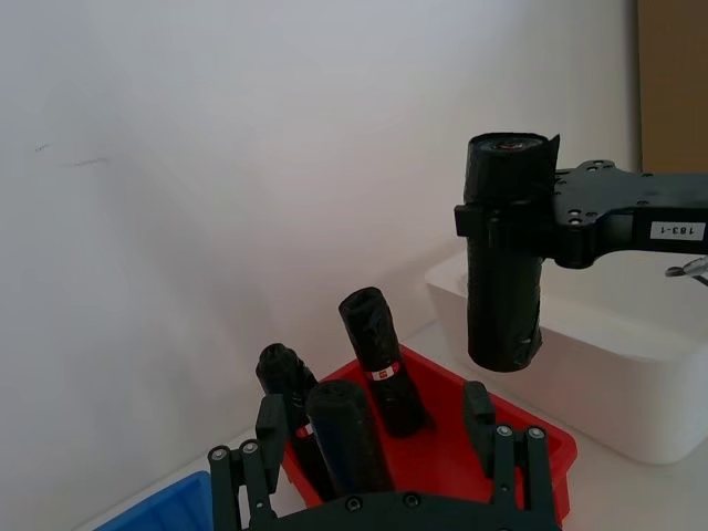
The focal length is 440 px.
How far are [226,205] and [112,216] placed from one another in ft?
0.369

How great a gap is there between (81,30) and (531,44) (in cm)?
58.4

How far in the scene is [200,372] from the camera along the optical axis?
49.7cm

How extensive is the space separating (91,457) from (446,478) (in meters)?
0.367

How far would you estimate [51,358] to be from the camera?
1.389 feet

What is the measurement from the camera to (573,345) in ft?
1.130

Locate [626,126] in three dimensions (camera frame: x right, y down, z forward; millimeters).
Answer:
(493, -241, 786)

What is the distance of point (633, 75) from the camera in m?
0.768

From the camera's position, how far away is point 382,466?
0.975 feet

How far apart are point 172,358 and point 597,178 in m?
0.442

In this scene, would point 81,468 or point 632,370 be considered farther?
point 81,468

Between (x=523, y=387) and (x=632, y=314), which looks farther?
(x=632, y=314)

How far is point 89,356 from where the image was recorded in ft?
1.442

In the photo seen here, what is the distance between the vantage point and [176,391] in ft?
1.600

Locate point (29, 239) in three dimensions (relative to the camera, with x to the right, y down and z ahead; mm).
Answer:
(-302, -18, 399)

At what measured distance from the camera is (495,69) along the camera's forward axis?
624 mm

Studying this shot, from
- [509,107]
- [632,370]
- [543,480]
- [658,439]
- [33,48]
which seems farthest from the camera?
[509,107]

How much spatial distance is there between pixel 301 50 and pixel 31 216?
0.322m

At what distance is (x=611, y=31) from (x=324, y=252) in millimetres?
624

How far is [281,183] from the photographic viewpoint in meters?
0.507

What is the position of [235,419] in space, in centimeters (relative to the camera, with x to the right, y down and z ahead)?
(-14.6, 19.5, 52.7)

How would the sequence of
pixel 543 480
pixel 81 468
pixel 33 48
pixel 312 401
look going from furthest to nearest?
pixel 81 468 → pixel 33 48 → pixel 312 401 → pixel 543 480

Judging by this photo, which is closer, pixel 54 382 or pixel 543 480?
pixel 543 480
